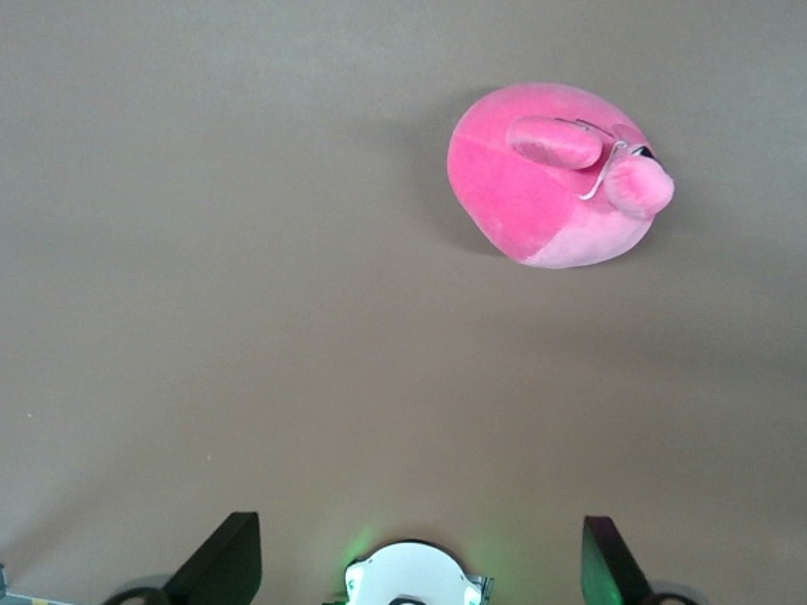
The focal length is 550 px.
**Question:** Which half of the frame is the better place to drop a tool that must not touch the floppy ear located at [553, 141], right or left?
**Answer:** left

**Question:** Would a gripper nudging the pink toy straight to the image's closest side edge push it left or right?
**Answer:** right

**Question:** Someone sees this photo directly on a screen. Which half, left or right, should they look at to find the pink toy?
**Answer:** right

**Question:** Which border of the frame, right or left, lies nearest the floppy ear?
**Answer:** right

